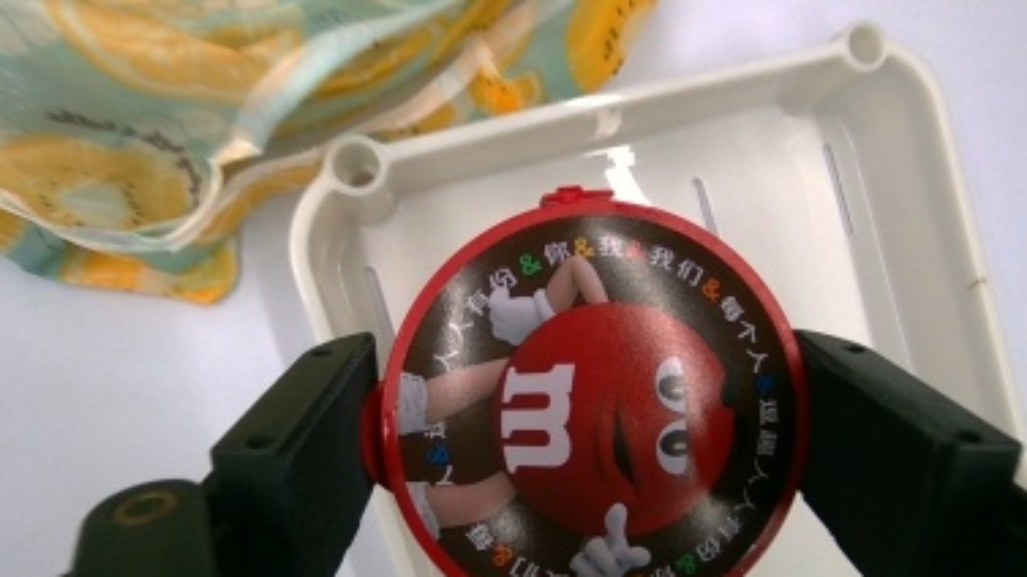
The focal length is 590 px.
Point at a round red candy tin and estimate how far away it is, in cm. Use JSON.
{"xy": [587, 415], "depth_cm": 8.6}
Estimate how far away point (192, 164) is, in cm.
15.7
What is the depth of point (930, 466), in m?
0.067
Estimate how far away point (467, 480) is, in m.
0.086
